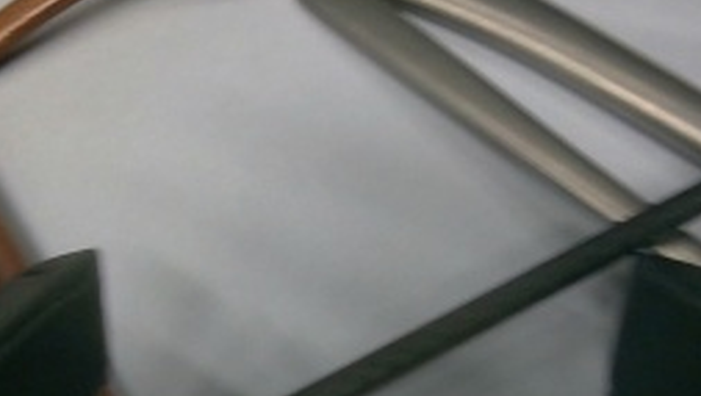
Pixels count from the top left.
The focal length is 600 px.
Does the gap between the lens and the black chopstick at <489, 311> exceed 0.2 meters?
No.
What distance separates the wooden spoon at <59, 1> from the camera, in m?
0.156 meters.
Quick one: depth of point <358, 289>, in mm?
114 millimeters.
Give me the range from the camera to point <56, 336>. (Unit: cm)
7.1 centimeters.
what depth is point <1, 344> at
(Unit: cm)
6.1 centimeters.
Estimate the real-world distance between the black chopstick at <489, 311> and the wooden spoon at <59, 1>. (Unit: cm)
13.3 centimeters.
